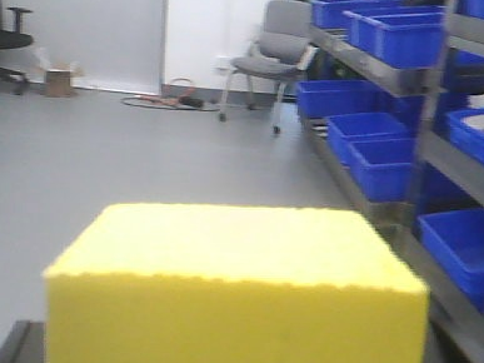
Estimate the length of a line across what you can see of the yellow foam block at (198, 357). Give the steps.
Real span ≈ 4.7 cm
Edge pixels: (45, 357), (422, 357)
Apparent span = 422 - 45 = 377 px
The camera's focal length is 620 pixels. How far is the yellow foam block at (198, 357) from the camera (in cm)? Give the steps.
Depth = focal length × real span / apparent span = 620 × 4.7 / 377 = 7.7 cm
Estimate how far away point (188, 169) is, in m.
3.23
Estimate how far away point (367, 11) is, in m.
3.07
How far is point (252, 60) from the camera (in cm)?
419.9
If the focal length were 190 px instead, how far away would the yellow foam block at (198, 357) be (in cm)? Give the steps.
Depth = focal length × real span / apparent span = 190 × 4.7 / 377 = 2.4 cm
